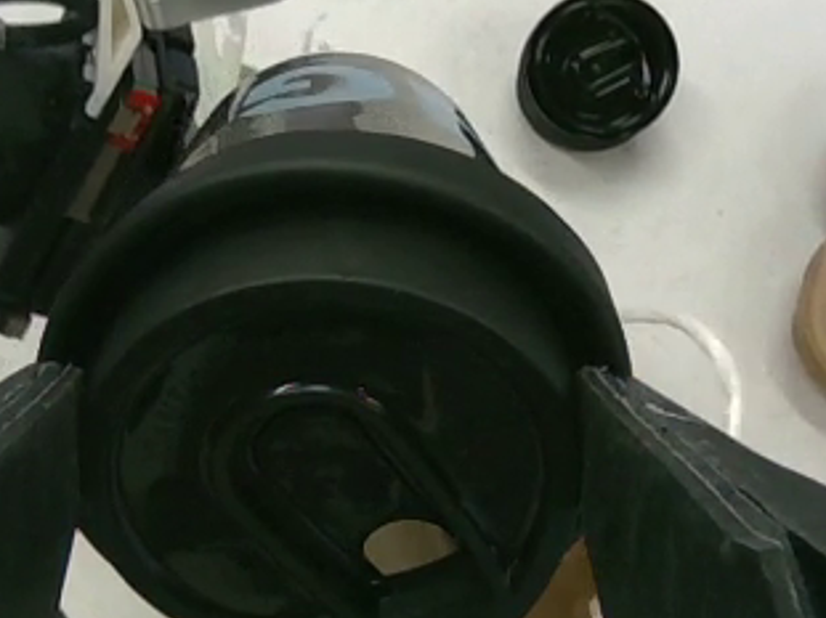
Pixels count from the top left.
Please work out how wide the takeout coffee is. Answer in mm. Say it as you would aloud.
Seventy-six millimetres
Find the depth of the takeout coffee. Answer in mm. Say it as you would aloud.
One hundred thirty-five millimetres
